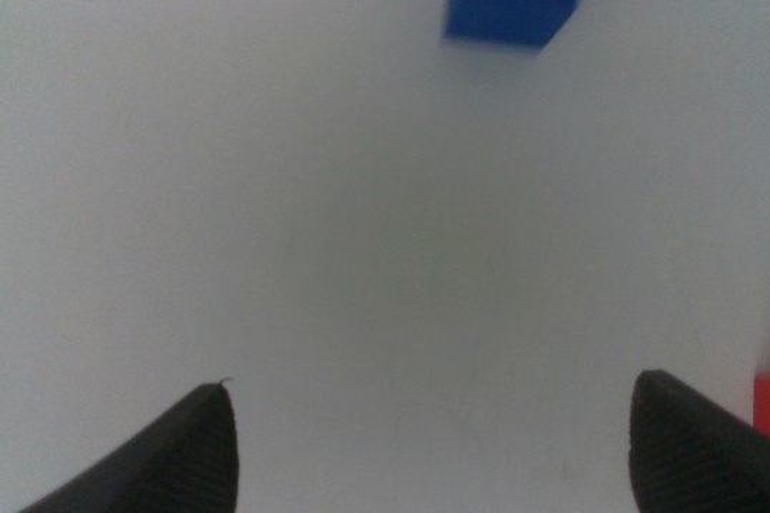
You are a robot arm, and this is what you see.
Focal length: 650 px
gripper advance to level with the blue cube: 20.2 cm
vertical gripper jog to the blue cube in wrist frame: 6.2 cm up
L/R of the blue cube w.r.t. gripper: right
